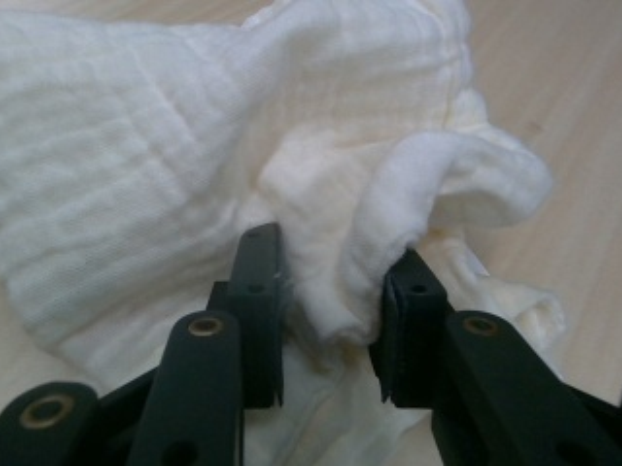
Along the viewing direction, how far away is the cloth located at 335,282 (mm)? No need to be exact. Just the number.
94

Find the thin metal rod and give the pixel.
not found

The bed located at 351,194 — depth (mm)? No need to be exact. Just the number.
not in view

